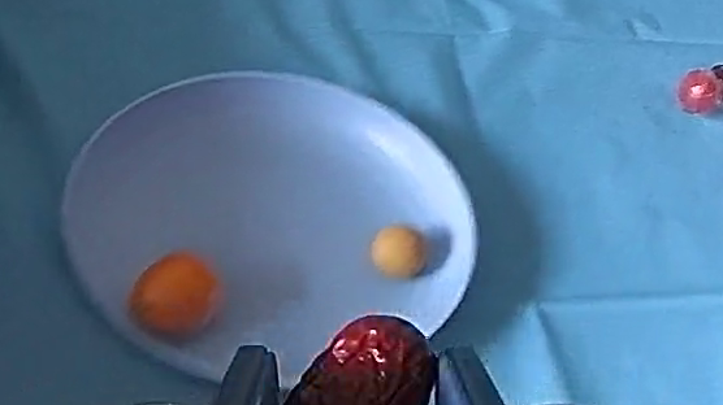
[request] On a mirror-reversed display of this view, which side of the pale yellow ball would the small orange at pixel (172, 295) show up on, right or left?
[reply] Right.
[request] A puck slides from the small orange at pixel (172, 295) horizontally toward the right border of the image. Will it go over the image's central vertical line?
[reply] Yes.
